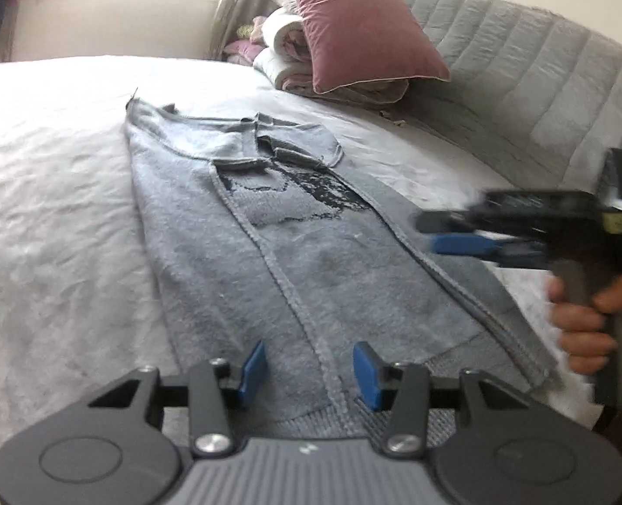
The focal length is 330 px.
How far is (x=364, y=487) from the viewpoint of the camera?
47 mm

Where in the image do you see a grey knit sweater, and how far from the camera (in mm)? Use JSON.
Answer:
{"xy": [294, 261], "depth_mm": 230}

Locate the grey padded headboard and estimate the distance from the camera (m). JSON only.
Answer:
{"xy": [529, 95], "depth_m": 0.704}

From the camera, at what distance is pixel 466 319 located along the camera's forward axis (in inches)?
8.99

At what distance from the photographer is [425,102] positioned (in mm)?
1023

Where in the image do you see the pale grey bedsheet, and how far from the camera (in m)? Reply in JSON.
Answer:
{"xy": [42, 235], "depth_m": 0.168}

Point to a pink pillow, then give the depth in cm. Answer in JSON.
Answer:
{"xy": [355, 30], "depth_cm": 74.9}

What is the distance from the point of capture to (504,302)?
256mm

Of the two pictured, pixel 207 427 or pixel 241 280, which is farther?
pixel 241 280

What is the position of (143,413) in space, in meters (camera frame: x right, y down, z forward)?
(-0.042, 0.039, 0.065)

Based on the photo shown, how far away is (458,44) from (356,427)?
127.8 centimetres

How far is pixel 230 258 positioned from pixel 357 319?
91 millimetres

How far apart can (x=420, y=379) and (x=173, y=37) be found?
251.7 cm

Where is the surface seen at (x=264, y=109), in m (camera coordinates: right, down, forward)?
(-0.095, -0.295, 0.616)

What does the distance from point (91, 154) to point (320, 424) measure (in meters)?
0.334

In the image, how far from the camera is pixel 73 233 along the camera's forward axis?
0.596ft

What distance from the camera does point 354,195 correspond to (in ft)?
1.168

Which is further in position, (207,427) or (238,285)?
(238,285)

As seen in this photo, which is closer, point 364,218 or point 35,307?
point 35,307

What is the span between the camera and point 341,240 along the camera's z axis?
0.885 feet

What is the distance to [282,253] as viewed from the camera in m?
0.233
